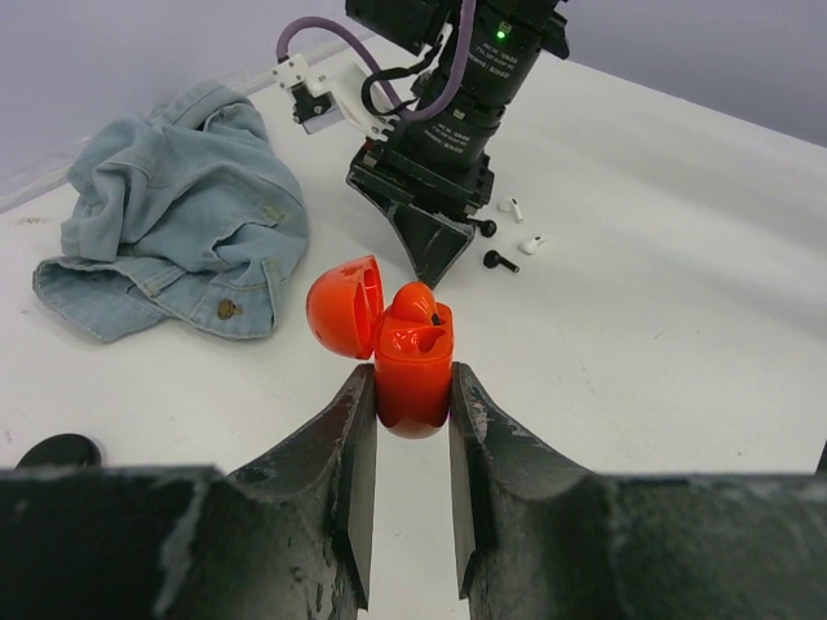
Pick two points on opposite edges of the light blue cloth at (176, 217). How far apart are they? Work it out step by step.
True span ≈ 20.4 cm
Opposite edges: (70, 181), (298, 259)
Span in the image = sqrt((298 - 70)^2 + (259 - 181)^2) = 241 px
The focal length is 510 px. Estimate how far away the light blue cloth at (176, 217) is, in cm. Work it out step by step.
Distance from the camera = focal length * true span / span in the image = 510 * 20.4 / 241 = 43.2 cm
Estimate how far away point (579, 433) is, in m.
0.355
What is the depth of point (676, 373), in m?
0.386
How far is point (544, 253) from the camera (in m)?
0.468
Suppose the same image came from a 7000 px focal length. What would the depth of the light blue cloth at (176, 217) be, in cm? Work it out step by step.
Distance from the camera = focal length * true span / span in the image = 7000 * 20.4 / 241 = 592.5 cm
